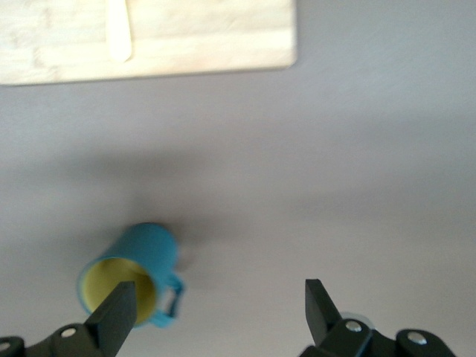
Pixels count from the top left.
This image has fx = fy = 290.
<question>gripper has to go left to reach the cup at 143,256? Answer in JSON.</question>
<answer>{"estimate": true}</answer>
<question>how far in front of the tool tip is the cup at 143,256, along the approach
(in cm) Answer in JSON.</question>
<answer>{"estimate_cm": 12.3}</answer>
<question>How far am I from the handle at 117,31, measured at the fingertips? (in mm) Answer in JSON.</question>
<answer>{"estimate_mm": 283}</answer>
